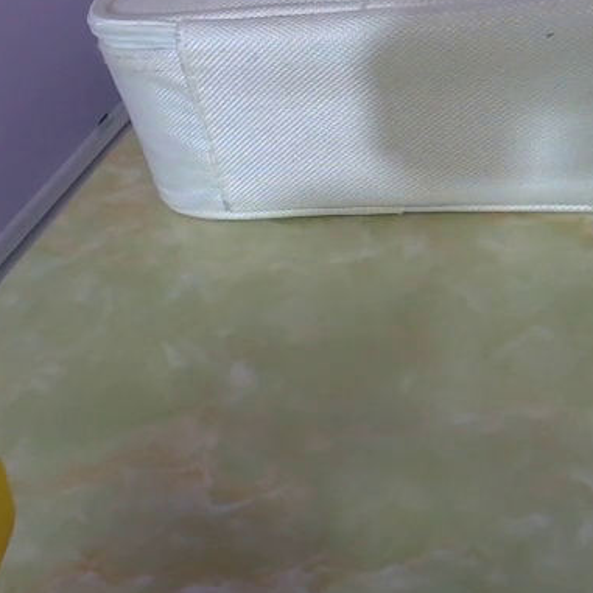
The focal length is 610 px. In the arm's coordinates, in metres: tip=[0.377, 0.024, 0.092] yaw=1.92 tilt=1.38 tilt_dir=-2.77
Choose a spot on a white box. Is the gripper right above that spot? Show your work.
White box: pixel (327, 52)
Going straight down, the gripper lands: below the image
Error right in the image ≈ 0.005 m
Error up in the image ≈ 0.160 m
Image right, in the arm's axes = (cos(yaw), sin(yaw)) = (cos(1.92), sin(1.92)) = (-0.342, 0.940)
Image up, in the arm's axes = (-sin(yaw), cos(yaw)) = (-0.940, -0.342)
Move = error right × image right + error up × image up = 0.005 × (-0.342, 0.940) + 0.160 × (-0.940, -0.342) = (-0.152, -0.050) m
Target = tip + move = (0.377, 0.024) + (-0.152, -0.050) = (0.225, -0.026) m
Length of the move = √((-0.152)² + (-0.050)²) = 0.160 m
Lined up (within 0.02 m)? 0.160 ≥ 0.02, so no
